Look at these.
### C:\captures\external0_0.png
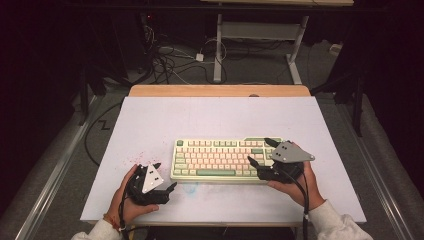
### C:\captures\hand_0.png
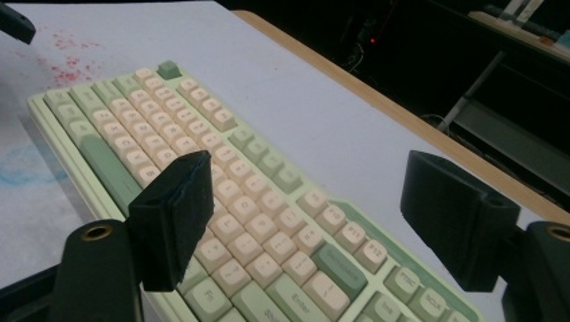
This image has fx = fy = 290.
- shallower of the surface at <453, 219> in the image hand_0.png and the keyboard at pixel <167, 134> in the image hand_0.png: surface at <453, 219> in the image hand_0.png
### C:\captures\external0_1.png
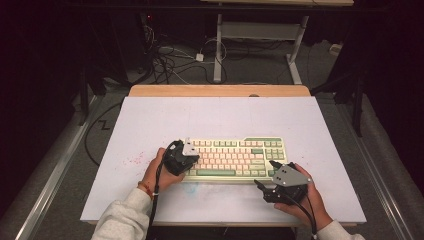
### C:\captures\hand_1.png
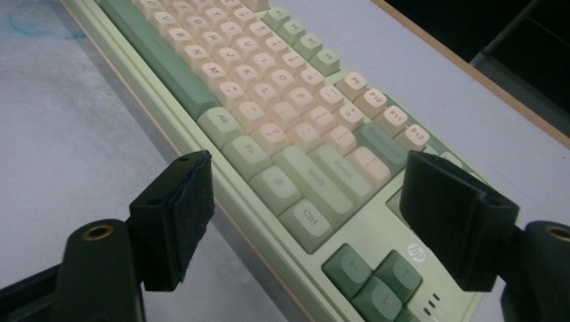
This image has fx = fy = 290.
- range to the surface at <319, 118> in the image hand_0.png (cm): 38.0
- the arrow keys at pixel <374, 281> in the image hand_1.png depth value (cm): 13.3
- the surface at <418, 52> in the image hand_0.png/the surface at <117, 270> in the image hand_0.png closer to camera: surface at <117, 270> in the image hand_0.png
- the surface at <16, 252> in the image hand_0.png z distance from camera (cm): 17.9
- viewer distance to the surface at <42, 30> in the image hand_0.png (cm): 35.6
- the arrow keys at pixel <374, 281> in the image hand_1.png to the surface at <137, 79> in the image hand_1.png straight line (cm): 16.8
